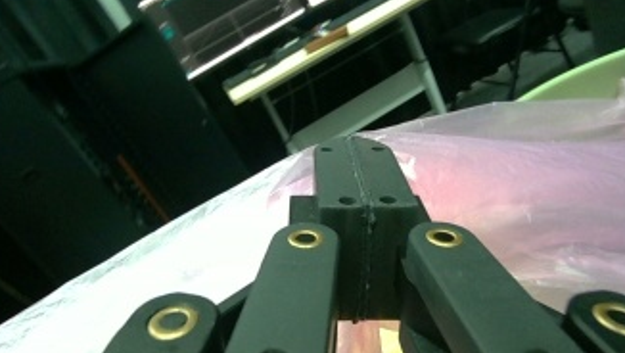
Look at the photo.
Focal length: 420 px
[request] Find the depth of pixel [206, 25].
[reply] About 173 cm.
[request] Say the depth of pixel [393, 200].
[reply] About 9 cm from the camera.
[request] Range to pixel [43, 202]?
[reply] Roughly 124 cm from the viewpoint.
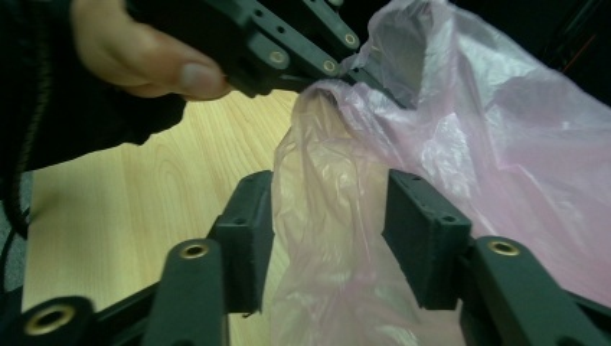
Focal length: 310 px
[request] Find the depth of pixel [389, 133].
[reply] About 10 cm.
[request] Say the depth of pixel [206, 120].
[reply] About 46 cm from the camera.
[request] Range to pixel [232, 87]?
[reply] Roughly 13 cm from the viewpoint.
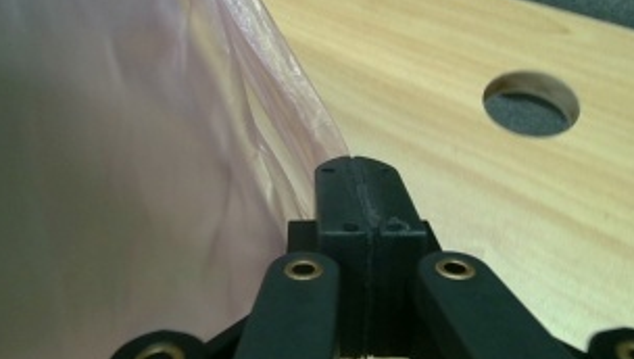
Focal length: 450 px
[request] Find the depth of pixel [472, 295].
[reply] About 7 cm.
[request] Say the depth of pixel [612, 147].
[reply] About 22 cm from the camera.
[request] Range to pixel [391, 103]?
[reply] Roughly 26 cm from the viewpoint.
